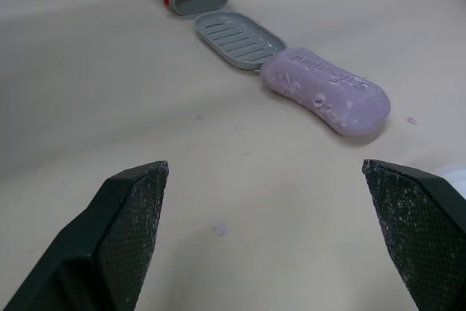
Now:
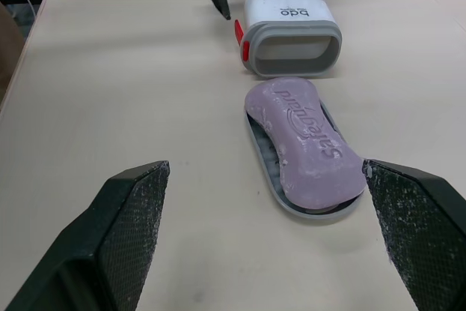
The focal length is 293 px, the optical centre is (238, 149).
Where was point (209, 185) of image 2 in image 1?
[179, 84]
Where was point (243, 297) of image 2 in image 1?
[231, 123]
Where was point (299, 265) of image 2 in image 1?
[259, 103]
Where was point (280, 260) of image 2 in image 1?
[246, 104]
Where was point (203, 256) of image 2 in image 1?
[194, 112]
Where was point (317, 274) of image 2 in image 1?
[272, 103]
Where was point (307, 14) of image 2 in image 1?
out of view
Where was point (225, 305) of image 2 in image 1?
[221, 129]
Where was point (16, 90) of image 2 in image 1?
out of view
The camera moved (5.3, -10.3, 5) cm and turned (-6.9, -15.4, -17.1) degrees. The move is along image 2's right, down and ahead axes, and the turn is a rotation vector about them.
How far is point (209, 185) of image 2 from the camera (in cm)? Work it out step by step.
Same point in image 1: (179, 84)
Lens distortion: small
With the camera's turn undone = (179, 84) rotated by (6.9, 15.4, 17.1) degrees = (284, 44)
Parallax in y = 44 - 185 = -141 px
Pixels from centre = 44 - 149 = -105 px
Depth = (focal length * move down - pixels from centre * move ahead) / parallax = (293 * (-10.3) - (-105) * 5) / (-141) = (-3017.9 - (-525)) / (-141) = -2492.9 / (-141) = 17.7 cm
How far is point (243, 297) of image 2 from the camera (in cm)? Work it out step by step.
Same point in image 1: (231, 123)
Lens distortion: small
With the camera's turn undone = (231, 123) rotated by (6.9, 15.4, 17.1) degrees = (325, 97)
Parallax in y = 97 - 297 = -200 px
Pixels from centre = 97 - 149 = -52 px
Depth = (focal length * move down - pixels from centre * move ahead) / parallax = (293 * (-10.3) - (-52) * 5) / (-200) = (-3017.9 - (-260)) / (-200) = -2757.9 / (-200) = 13.8 cm
